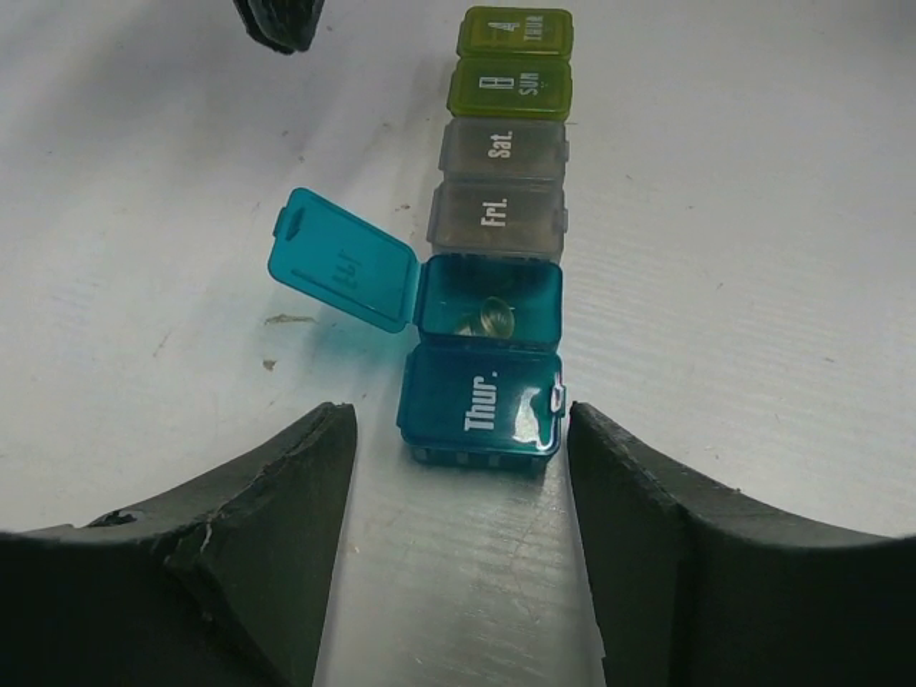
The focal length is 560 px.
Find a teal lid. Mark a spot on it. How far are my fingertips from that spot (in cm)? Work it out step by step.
Where the fingertips would meet: at (458, 417), depth ≈ 14.9 cm
Teal lid: at (329, 254), depth ≈ 13.9 cm
Ahead = object depth - fingertip depth = 13.9 - 14.9 = -1.0 cm
Right of the fingertips ≈ -3.2 cm
Down from the fingertips ≈ -4.2 cm
Straight-line distance = √(ahead² + right² + down²) = √((-1.0)² + (-3.2)² + (-4.2)²) = 5.4 cm
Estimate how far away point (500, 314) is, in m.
0.150
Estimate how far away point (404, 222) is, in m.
0.195
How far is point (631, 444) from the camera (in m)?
0.112
